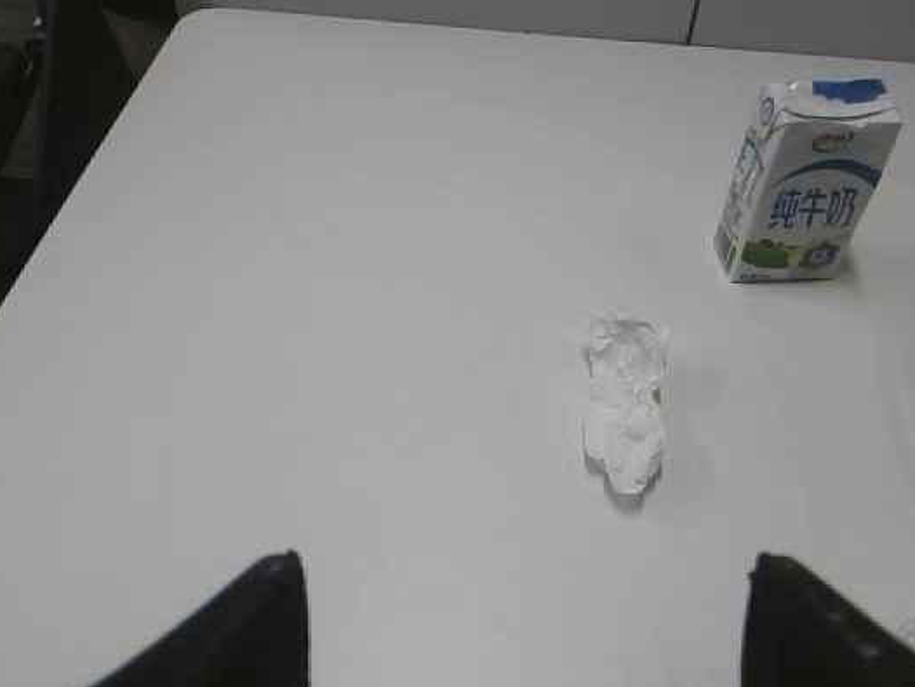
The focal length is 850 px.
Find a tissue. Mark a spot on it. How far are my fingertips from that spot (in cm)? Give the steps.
Where the fingertips would meet: at (522, 614), depth: about 12.0 cm
Tissue: at (628, 348), depth: about 42.0 cm
Forward = object depth - fingertip depth = 42.0 - 12.0 = 30.0 cm
Right of the fingertips: about 5.8 cm
Down from the fingertips: about -5.2 cm
Total distance = sqrt(forward^2 + right^2 + down^2) = sqrt(30.0^2 + 5.8^2 + (-5.2)^2) = 31.0 cm
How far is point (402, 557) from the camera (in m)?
0.367
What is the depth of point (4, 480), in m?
0.383
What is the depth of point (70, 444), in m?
0.397
